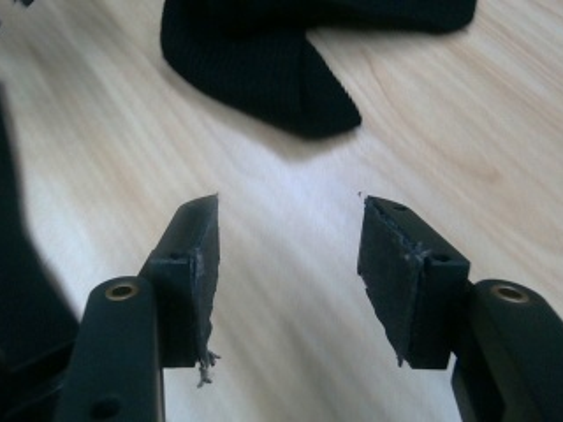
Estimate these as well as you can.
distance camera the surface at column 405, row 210 About 96 millimeters from the camera.
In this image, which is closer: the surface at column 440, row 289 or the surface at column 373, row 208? The surface at column 440, row 289 is nearer.
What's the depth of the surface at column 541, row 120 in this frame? It's roughly 204 millimeters from the lens.
